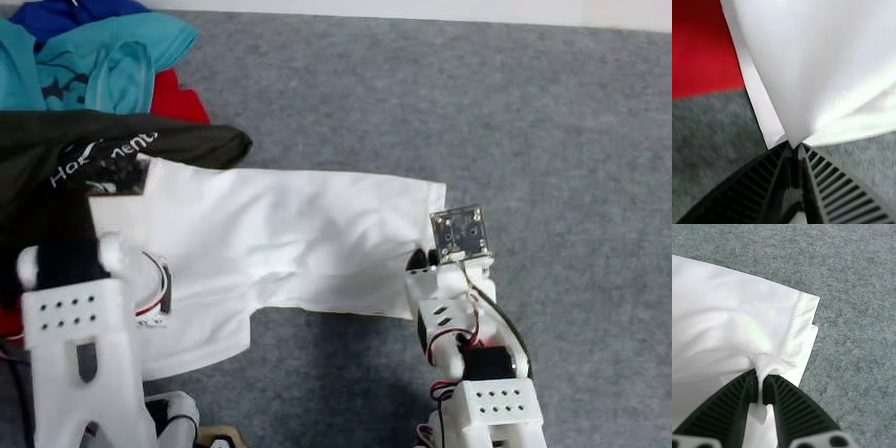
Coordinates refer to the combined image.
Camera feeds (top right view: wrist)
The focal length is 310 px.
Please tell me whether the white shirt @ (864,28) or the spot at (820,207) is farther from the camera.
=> the white shirt @ (864,28)
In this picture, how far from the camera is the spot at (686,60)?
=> 18.8 cm
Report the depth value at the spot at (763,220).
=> 9.1 cm
